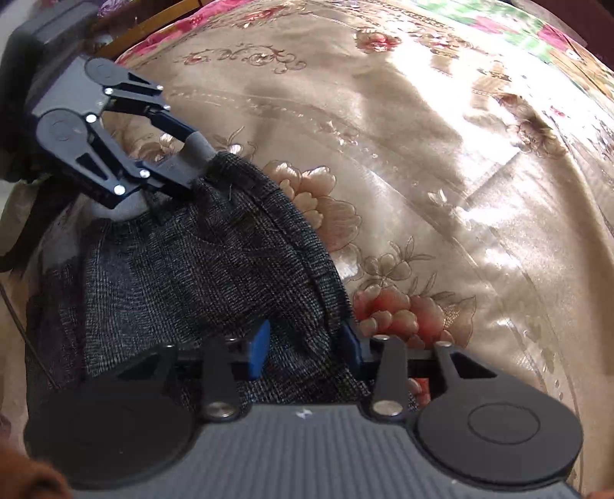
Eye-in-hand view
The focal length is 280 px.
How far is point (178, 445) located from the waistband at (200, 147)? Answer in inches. Approximately 8.6 inches.
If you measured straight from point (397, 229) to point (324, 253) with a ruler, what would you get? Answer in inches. Somewhere around 1.9 inches.
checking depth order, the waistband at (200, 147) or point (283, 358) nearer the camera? Point (283, 358) is nearer the lens.
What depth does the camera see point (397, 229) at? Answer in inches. 6.4 inches, roughly.
